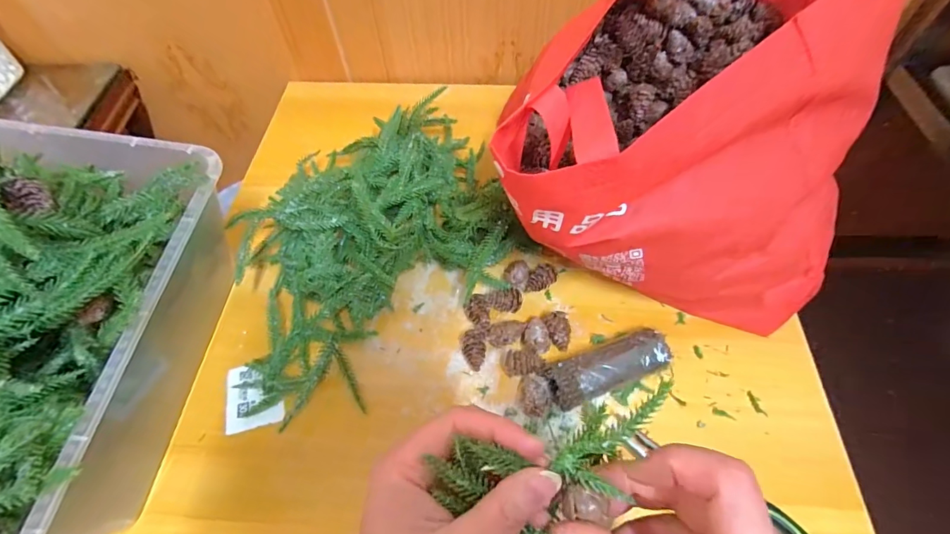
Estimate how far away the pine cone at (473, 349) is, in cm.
39.3
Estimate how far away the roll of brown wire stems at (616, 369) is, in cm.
37.7
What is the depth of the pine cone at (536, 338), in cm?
39.2
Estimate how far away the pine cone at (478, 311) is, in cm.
40.7
